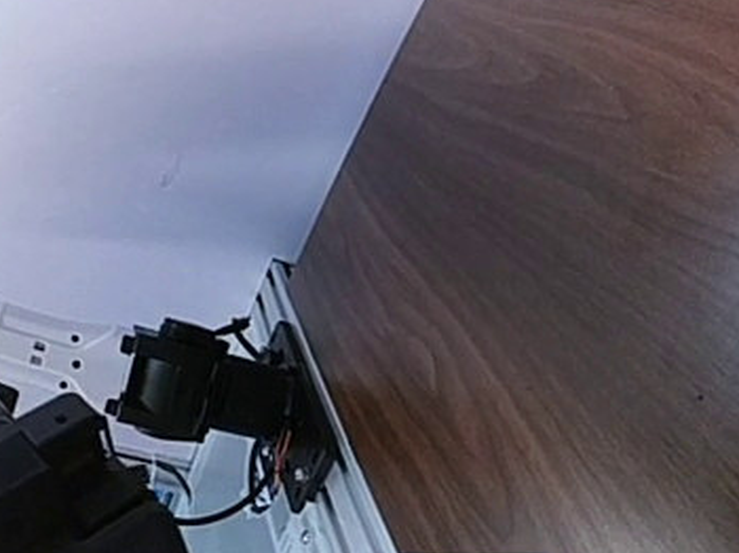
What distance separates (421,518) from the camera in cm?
38.3

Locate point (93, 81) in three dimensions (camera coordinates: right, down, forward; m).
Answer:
(-0.261, -0.185, 0.628)

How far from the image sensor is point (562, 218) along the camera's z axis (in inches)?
13.86

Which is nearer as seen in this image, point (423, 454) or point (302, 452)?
point (423, 454)

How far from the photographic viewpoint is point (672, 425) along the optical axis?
0.824 feet

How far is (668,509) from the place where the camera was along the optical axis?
24.0cm

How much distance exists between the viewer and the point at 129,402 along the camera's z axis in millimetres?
490

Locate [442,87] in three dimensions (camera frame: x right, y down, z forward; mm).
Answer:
(53, -144, 531)

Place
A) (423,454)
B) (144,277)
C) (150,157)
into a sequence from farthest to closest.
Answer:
1. (144,277)
2. (150,157)
3. (423,454)

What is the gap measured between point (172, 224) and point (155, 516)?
59.1 cm

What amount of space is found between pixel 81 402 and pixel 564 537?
212mm

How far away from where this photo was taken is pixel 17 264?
688 millimetres

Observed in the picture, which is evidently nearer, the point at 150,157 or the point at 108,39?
the point at 108,39

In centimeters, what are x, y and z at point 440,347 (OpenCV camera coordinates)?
(4.2, 4.2, 41.9)

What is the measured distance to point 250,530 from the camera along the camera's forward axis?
60.0 cm

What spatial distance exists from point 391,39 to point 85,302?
41.3cm

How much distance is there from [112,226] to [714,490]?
0.62 metres

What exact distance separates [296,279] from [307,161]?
121mm

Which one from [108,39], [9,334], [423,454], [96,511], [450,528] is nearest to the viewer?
[96,511]

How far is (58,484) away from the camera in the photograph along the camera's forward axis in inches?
5.58

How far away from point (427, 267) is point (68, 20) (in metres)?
0.42

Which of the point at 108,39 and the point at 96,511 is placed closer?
the point at 96,511

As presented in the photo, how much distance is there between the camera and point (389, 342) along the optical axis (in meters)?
0.48
